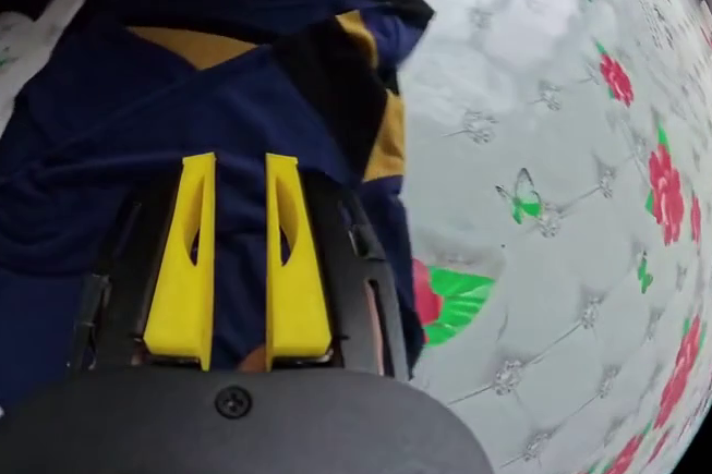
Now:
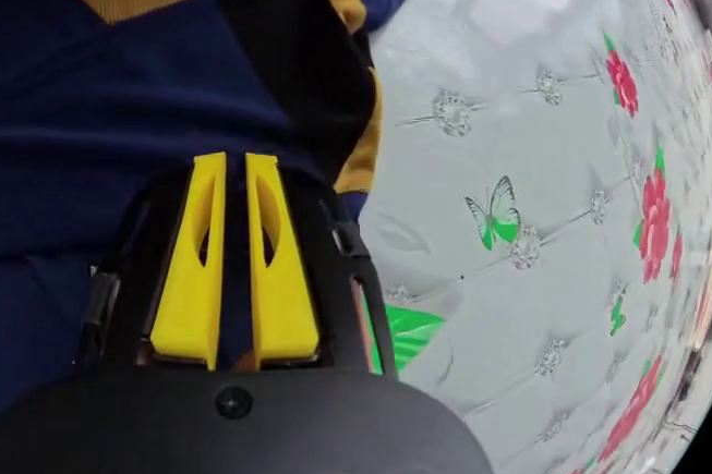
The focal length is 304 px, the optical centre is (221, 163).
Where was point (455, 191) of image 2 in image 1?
[485, 182]
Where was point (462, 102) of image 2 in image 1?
[484, 117]
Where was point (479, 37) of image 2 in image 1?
[489, 66]
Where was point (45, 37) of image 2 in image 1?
[151, 86]
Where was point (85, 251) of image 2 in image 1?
hidden
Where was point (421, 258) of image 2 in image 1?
[469, 234]
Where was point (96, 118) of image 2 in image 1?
[210, 148]
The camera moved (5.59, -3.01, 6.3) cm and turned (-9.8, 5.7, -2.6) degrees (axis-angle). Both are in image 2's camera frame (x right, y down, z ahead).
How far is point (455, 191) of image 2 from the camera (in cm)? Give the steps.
Same point in image 1: (485, 182)
Lens distortion: too large to triangulate
Depth ≈ 16.8 cm
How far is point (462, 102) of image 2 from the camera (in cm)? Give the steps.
Same point in image 1: (484, 117)
Lens distortion: too large to triangulate
Depth ≈ 17.7 cm
